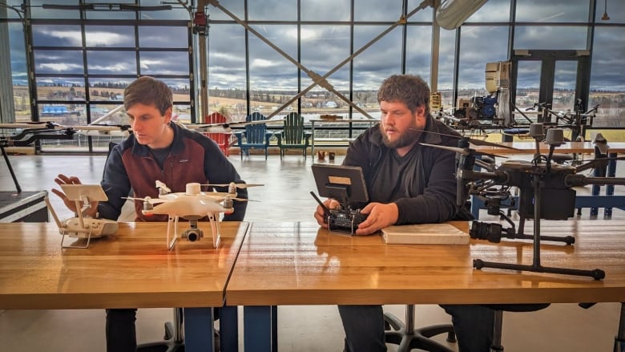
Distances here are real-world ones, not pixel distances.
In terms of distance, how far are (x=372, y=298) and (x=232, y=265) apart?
436 mm

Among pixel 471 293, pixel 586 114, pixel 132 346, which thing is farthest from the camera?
pixel 586 114

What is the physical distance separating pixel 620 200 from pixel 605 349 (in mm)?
2477

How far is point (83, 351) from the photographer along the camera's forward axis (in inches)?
88.5

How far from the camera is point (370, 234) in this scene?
172 cm

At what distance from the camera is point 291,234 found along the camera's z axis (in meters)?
1.75

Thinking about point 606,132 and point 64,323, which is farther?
point 606,132

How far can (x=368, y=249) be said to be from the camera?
5.09 feet

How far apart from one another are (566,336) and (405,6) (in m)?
9.41

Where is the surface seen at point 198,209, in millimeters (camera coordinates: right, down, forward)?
(-367, 108, 1513)

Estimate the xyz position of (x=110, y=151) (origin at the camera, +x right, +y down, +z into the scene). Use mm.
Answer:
(-960, -114, 2242)

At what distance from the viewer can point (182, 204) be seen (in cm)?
150

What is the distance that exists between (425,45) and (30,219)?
922cm

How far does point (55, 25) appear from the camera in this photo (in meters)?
10.1

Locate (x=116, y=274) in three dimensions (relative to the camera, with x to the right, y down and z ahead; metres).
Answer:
(-0.54, 0.27, 1.31)

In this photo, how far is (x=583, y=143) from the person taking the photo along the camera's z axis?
208 inches

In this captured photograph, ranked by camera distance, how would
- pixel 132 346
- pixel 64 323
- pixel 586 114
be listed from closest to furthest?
pixel 132 346 < pixel 64 323 < pixel 586 114

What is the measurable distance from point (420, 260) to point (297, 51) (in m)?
9.69

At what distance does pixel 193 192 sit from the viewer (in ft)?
5.11

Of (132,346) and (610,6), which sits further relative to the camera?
(610,6)

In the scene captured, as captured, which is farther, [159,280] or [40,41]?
[40,41]

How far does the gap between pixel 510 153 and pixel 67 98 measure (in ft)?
31.0

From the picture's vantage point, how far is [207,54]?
34.2 ft
